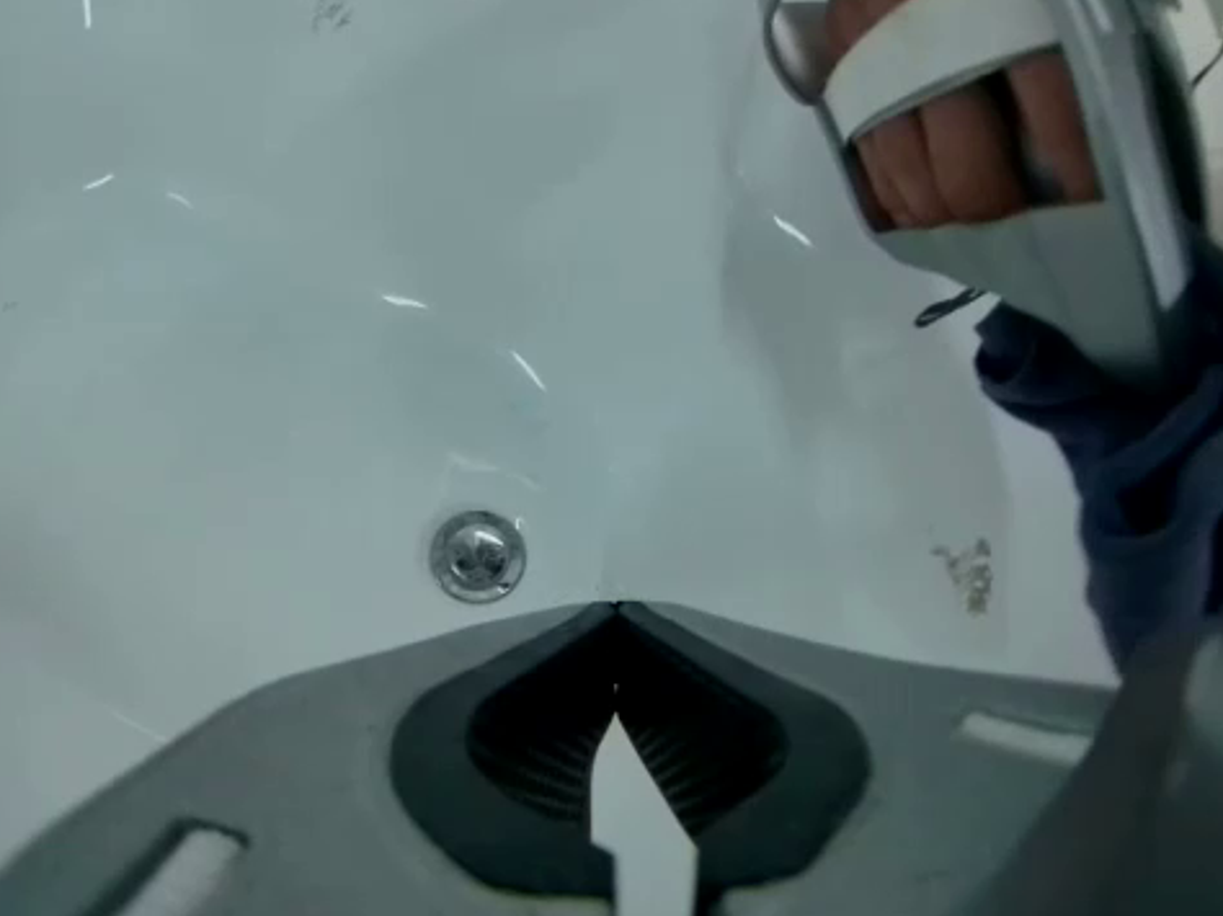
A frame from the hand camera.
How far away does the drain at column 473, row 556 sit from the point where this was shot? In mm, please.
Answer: About 276 millimeters from the camera.
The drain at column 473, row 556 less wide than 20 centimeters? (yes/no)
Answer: yes
